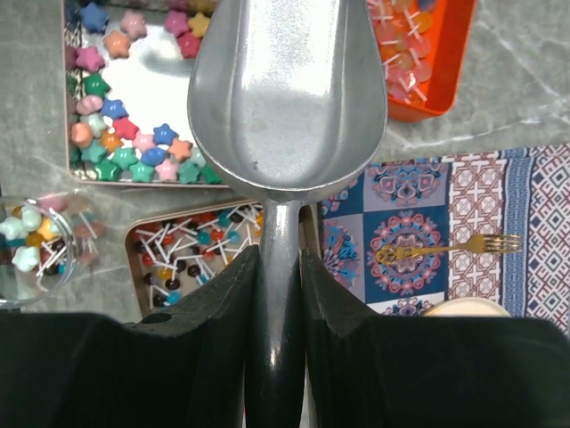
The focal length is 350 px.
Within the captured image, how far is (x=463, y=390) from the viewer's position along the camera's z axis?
0.030 meters

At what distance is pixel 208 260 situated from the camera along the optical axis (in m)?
0.383

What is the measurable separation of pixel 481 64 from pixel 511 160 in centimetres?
13.2

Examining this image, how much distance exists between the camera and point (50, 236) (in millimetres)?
330

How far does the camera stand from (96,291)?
36.7cm

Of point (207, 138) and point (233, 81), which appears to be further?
point (233, 81)

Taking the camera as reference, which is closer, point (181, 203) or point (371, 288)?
point (181, 203)

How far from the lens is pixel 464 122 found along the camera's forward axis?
1.472 ft

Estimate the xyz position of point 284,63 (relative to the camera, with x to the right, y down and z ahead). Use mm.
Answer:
(-4, -71, 168)

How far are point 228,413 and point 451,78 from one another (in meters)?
0.404

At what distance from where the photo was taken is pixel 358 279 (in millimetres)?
437

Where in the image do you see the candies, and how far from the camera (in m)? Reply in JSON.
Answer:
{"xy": [134, 153], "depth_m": 0.346}

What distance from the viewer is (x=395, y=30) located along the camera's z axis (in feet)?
1.320

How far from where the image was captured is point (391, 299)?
1.480 ft

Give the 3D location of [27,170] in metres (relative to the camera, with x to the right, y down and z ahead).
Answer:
(-0.259, -0.041, 0.339)

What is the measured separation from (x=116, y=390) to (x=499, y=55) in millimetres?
550

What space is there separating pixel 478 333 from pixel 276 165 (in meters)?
0.127

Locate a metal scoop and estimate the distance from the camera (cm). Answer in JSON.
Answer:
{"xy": [285, 99], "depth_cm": 16.2}

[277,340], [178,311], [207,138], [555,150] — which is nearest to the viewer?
[178,311]
